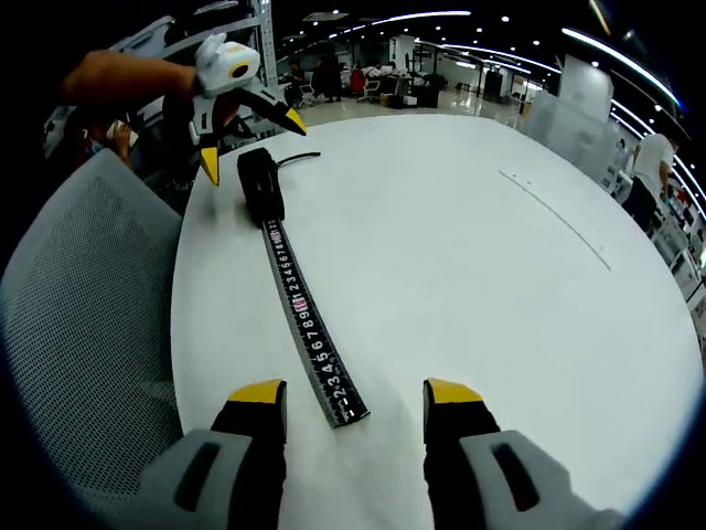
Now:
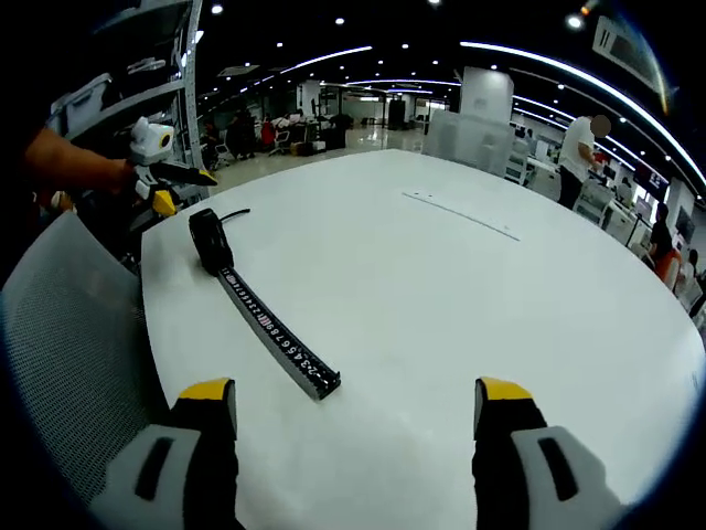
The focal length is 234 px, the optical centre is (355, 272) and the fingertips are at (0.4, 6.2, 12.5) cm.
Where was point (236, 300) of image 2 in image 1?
[274, 266]
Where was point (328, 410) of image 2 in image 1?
[343, 440]
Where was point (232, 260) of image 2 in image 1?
[283, 211]
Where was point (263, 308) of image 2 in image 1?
[302, 286]
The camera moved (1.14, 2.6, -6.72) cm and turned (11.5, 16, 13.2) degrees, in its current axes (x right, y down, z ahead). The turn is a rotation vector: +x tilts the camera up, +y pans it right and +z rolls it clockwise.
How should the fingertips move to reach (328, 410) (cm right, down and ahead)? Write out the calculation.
Match in image 1: (343, 440)
Lens distortion: too large to triangulate
Estimated depth ~ 16.8 cm
Right of the camera ~ -2.3 cm
Down from the camera ~ 11.4 cm
Offset = (right, down, depth) - fingertips = (-2.3, 11.4, 16.8) - (0.4, 6.2, 12.5) = (-2.7, 5.2, 4.3) cm
Would closing now pinch that exact spot? no
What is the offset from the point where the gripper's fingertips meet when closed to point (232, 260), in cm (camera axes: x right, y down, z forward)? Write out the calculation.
Match in image 1: (283, 211)
Lens distortion: too large to triangulate
Estimated depth ~ 30.6 cm
Right of the camera ~ -18.0 cm
Down from the camera ~ -1.8 cm
Offset = (right, down, depth) - fingertips = (-18.0, -1.8, 30.6) - (0.4, 6.2, 12.5) = (-18.4, -8.0, 18.1) cm
Would closing now pinch that exact spot? no
